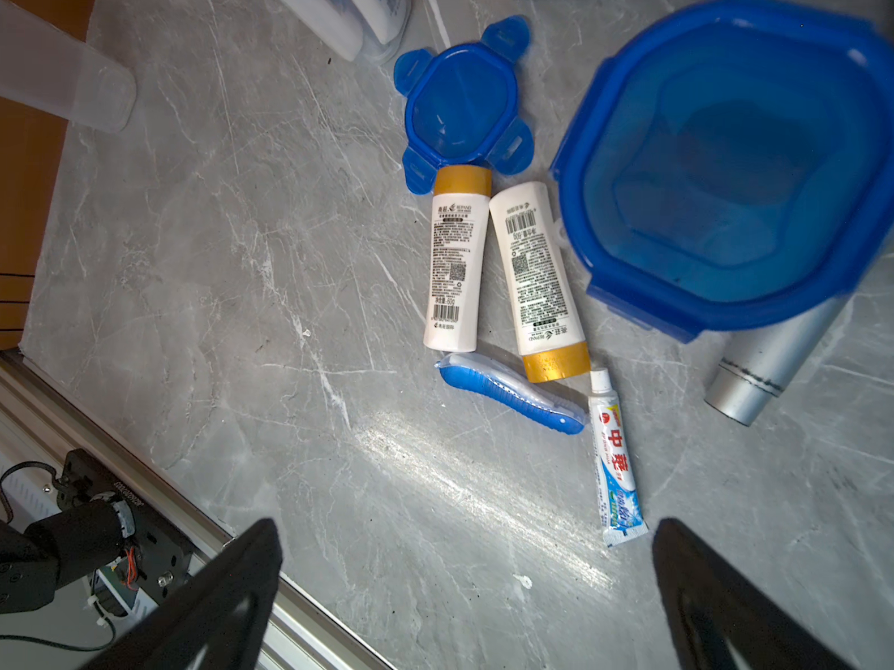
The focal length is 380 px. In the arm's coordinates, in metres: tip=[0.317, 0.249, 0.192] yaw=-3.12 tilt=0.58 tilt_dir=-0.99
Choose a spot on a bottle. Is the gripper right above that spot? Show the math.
Bottle: pixel (464, 183)
Where the gripper would land: (549, 409)
Error right in the image: about -0.056 m
Error up in the image: about 0.141 m
Image right, in the arm's axes = (cos(yaw), sin(yaw)) = (cos(-3.12), sin(-3.12)) = (-1.000, -0.022)
Image up, in the arm's axes = (-sin(yaw), cos(yaw)) = (0.022, -1.000)
Move = error right * image right + error up * image up = -0.056 * (-1.000, -0.022) + 0.141 * (0.022, -1.000) = (0.059, -0.140) m
Target = tip + move = (0.317, 0.249) + (0.059, -0.140) = (0.376, 0.109) m
Length of the move = sqrt(0.059^2 + (-0.140)^2) = 0.152 m
Lined up (within 0.02 m)? 0.152 >= 0.02, so no
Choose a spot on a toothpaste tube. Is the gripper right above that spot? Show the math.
Toothpaste tube: pixel (619, 501)
Where the gripper would land: (549, 409)
Error right in the image: about 0.043 m
Error up in the image: about -0.051 m
Image right, in the arm's axes = (cos(yaw), sin(yaw)) = (cos(-3.12), sin(-3.12)) = (-1.000, -0.022)
Image up, in the arm's axes = (-sin(yaw), cos(yaw)) = (0.022, -1.000)
Move = error right * image right + error up * image up = 0.043 * (-1.000, -0.022) + (-0.051) * (0.022, -1.000) = (-0.044, 0.050) m
Target = tip + move = (0.317, 0.249) + (-0.044, 0.050) = (0.273, 0.299) m
Length of the move = sqrt((-0.044)^2 + 0.050^2) = 0.067 m
Lined up (within 0.02 m)? 0.067 >= 0.02, so no
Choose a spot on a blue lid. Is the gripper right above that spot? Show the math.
Blue lid: pixel (460, 86)
Where the gripper would land: (549, 409)
Error right in the image: about -0.063 m
Error up in the image: about 0.211 m
Image right, in the arm's axes = (cos(yaw), sin(yaw)) = (cos(-3.12), sin(-3.12)) = (-1.000, -0.022)
Image up, in the arm's axes = (-sin(yaw), cos(yaw)) = (0.022, -1.000)
Move = error right * image right + error up * image up = -0.063 * (-1.000, -0.022) + 0.211 * (0.022, -1.000) = (0.068, -0.210) m
Target = tip + move = (0.317, 0.249) + (0.068, -0.210) = (0.385, 0.039) m
Length of the move = sqrt(0.068^2 + (-0.210)^2) = 0.221 m
Lined up (within 0.02 m)? 0.221 >= 0.02, so no
